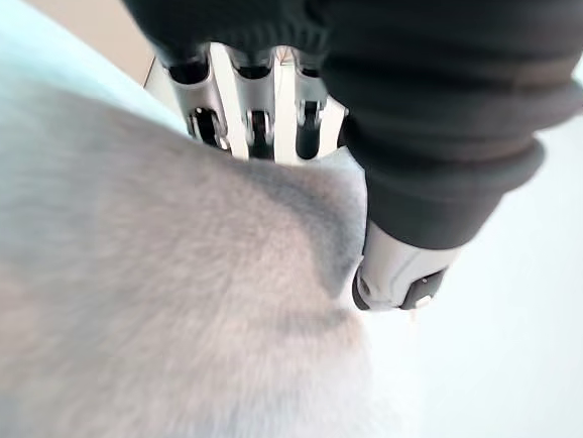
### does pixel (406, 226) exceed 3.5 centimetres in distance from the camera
yes

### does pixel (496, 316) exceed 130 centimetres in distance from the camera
no

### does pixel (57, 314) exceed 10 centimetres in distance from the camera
no

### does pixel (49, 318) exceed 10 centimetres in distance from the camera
no

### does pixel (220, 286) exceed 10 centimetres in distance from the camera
no

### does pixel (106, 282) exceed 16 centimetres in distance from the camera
no

